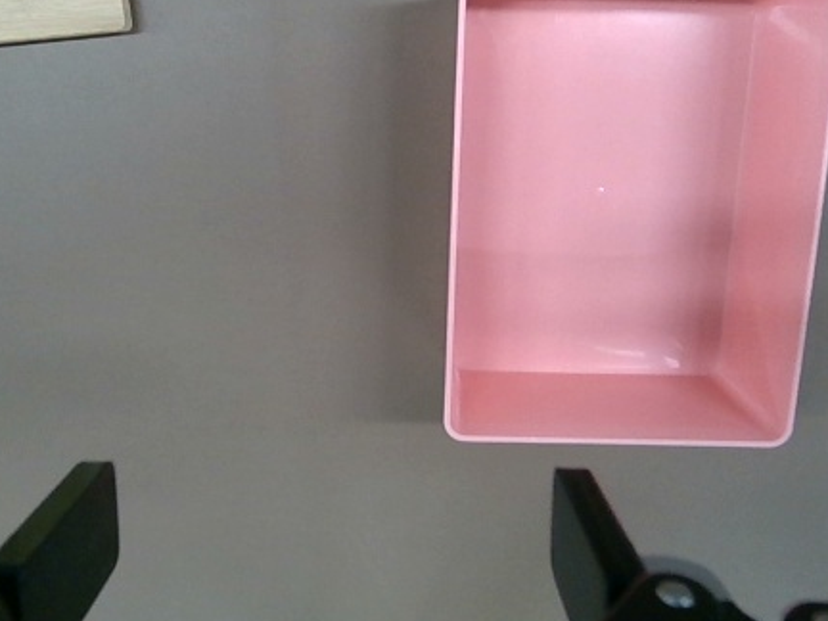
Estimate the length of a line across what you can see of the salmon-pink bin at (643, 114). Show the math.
Actual size: about 25.1 cm
Edges: (454, 196), (821, 209)
Size in pixels = sqrt((821 - 454)^2 + (209 - 196)^2) = 367 px
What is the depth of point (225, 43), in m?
0.562
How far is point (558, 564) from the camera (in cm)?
14.2
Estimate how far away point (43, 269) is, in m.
0.595
